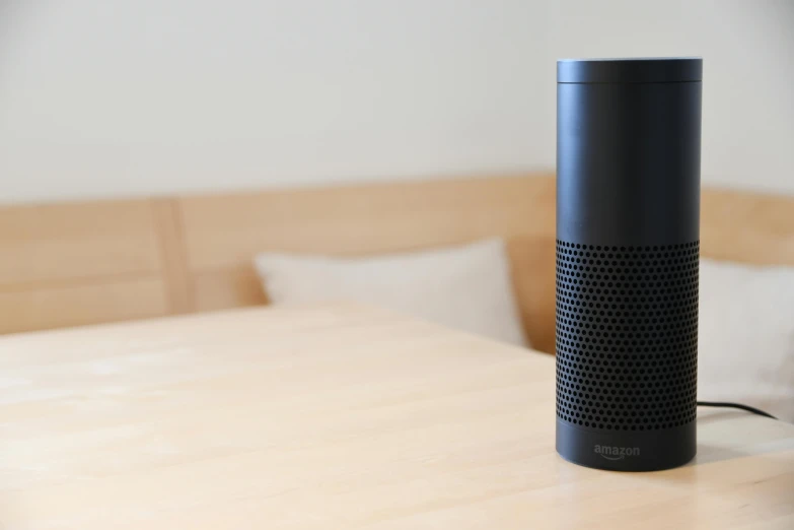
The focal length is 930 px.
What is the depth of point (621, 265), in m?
0.667
